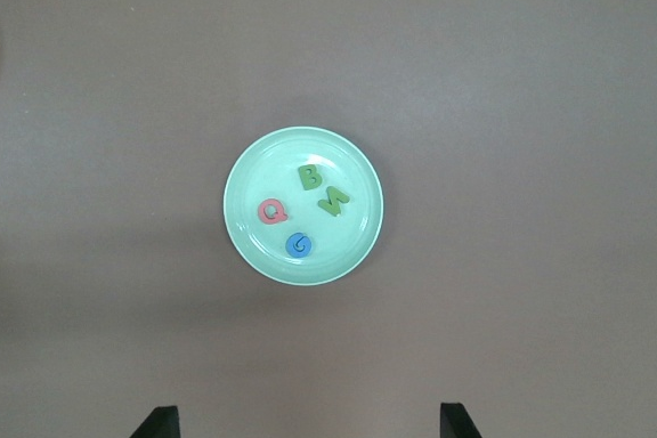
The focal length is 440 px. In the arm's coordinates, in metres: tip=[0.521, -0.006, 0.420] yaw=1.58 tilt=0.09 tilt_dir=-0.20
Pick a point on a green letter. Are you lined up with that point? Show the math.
Green letter: at (334, 195)
Going straight down, the gripper lands at: (333, 232)
Error right in the image ≈ 0.002 m
Error up in the image ≈ 0.047 m
Image right, in the arm's axes = (cos(yaw), sin(yaw)) = (cos(1.58), sin(1.58)) = (-0.009, 1.000)
Image up, in the arm's axes = (-sin(yaw), cos(yaw)) = (-1.000, -0.009)
Move = error right × image right + error up × image up = 0.002 × (-0.009, 1.000) + 0.047 × (-1.000, -0.009) = (-0.047, 0.002) m
New position = tip + move = (0.521, -0.006) + (-0.047, 0.002) = (0.474, -0.004) m
Distance to move = √((-0.047)² + 0.002²) = 0.047 m
Lined up (within 0.02 m)? 0.047 ≥ 0.02, so no
